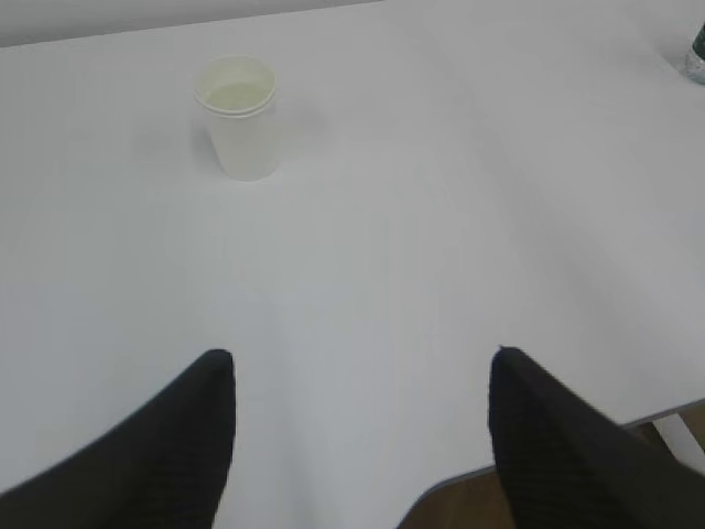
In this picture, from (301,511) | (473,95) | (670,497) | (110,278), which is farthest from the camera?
(473,95)

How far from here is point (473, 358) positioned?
0.381 metres

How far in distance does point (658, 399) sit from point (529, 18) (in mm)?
492

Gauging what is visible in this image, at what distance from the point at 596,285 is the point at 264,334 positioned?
0.840 feet

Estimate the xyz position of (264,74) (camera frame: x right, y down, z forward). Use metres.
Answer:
(-0.074, -0.145, 0.458)

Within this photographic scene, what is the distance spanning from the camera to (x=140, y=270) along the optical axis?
42.4 centimetres

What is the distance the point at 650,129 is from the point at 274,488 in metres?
0.482

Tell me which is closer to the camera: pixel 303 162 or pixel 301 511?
pixel 301 511

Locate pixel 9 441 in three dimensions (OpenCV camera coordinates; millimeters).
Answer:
(-214, 121, 340)

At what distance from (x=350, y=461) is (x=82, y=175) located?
34.5cm

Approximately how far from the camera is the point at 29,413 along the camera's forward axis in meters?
0.351

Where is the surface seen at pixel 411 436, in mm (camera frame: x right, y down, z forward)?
(37, 121, 346)

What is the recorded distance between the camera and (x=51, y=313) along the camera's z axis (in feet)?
1.306

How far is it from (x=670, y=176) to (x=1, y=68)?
685 mm

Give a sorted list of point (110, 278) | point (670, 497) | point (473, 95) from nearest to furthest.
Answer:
point (670, 497) → point (110, 278) → point (473, 95)

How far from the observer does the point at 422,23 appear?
26.04 inches

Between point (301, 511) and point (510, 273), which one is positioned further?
point (510, 273)

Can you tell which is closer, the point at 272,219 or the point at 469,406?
the point at 469,406

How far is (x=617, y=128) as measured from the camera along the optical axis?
1.783 ft

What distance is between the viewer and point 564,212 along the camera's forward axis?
47.1cm

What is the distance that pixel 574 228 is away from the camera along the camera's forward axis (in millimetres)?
459

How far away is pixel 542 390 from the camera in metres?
0.093

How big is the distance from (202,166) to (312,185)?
4.10 inches
